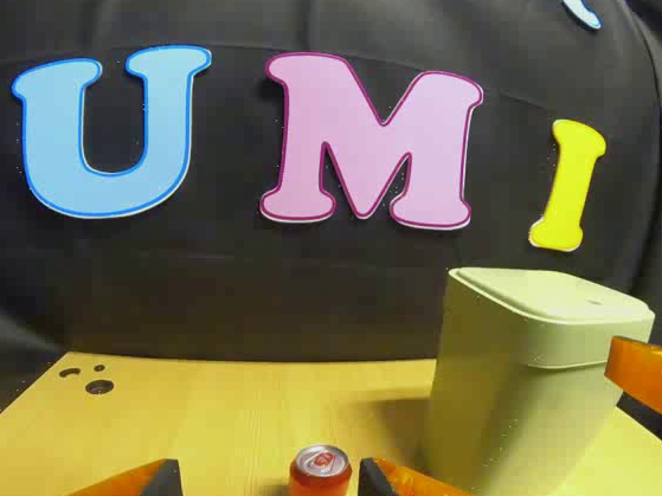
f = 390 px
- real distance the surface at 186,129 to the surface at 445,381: 0.530 m
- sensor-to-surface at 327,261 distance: 0.625 m
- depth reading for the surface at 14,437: 0.339 m
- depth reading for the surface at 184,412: 0.504 m
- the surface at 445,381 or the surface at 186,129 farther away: the surface at 186,129
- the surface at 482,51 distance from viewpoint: 0.543 m
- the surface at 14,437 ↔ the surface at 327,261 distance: 0.600 m
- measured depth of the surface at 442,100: 0.564 m
